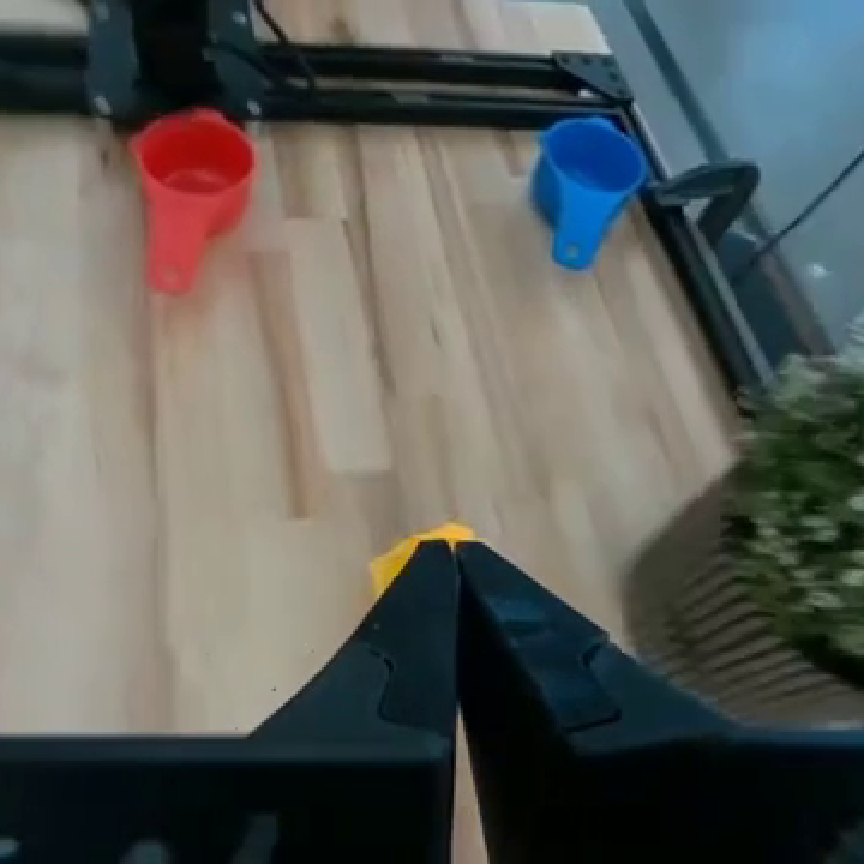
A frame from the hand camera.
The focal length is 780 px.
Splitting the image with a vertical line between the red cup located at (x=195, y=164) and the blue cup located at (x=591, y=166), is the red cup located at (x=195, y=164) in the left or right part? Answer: left
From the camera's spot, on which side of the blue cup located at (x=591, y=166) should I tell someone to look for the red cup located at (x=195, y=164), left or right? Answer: left
